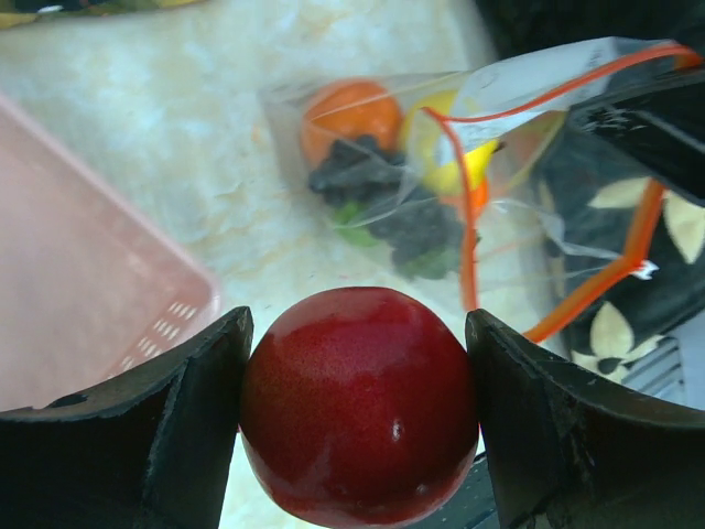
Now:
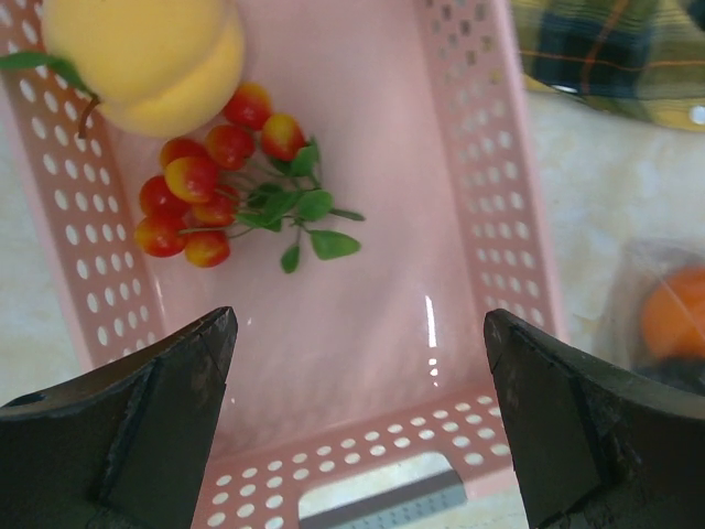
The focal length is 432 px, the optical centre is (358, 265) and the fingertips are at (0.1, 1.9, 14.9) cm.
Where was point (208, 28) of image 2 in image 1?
out of view
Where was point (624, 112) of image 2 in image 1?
[131, 9]
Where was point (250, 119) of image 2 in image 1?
out of view
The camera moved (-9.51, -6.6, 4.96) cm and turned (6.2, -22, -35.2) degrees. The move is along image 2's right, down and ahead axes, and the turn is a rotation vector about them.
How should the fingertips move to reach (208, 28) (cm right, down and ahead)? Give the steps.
In image 1: out of view, so can't triangulate
Estimated depth ≈ 17.8 cm
Right of the camera = (x − centre x) × depth / focal length = (208 − 358) × 17.8 / 432 = -6.2 cm
Down from the camera = (y − centre y) × depth / focal length = (28 − 265) × 17.8 / 432 = -9.8 cm
From the fingertips = (right, down, depth) − fingertips = (-6.2, -9.8, 17.8) − (0.1, 1.9, 14.9) = (-6.3, -11.7, 2.9) cm
Between the fingers? no
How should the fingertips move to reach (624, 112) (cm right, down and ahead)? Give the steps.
In image 1: (131, 9)
Lens distortion: small
Without the rotation = (131, 9) rotated by (-6.2, 22, 35.2) degrees = (462, 50)
Parallax in x = 462 − 624 = -162 px
Pixels from centre = 462 − 358 = 104 px
Depth = (focal length × move right − pixels from centre × move ahead) / parallax = (432 × (-9.51) − 104 × 4.96) / (-162) = (-4108.32 − 515.84) / (-162) = -4624.16 / (-162) = 28.5 cm
Right of the camera ≈ 17.8 cm
Down from the camera ≈ -10.2 cm
From the fingertips = (right, down, depth) − fingertips = (17.8, -10.2, 28.5) − (0.1, 1.9, 14.9) = (17.7, -12.1, 13.6) cm
Between the fingers? no
